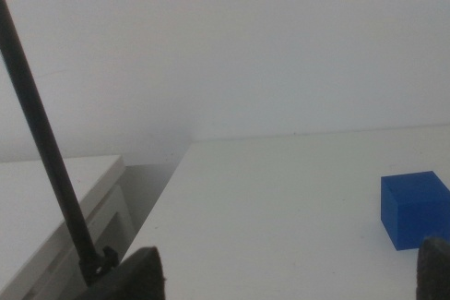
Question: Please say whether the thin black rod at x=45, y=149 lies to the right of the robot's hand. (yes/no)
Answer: No

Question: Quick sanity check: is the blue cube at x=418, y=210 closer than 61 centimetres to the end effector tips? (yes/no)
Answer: Yes

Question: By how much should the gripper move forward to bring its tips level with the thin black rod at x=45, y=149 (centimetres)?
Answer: 30.8 centimetres

